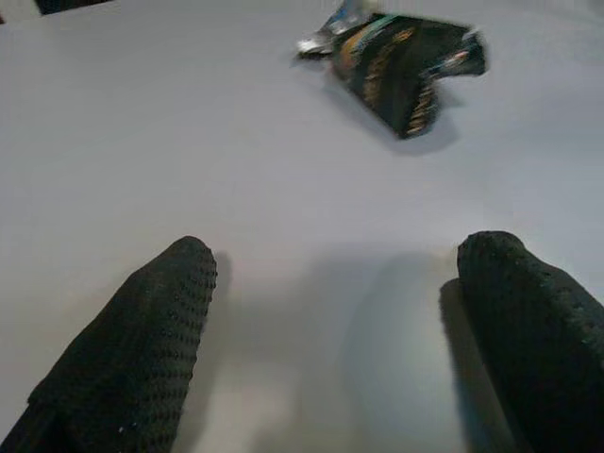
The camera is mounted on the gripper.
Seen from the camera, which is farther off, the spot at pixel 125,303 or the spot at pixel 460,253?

spot at pixel 460,253

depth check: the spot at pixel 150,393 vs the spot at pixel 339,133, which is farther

spot at pixel 339,133

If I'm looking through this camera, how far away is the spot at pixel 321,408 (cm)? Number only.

8.8

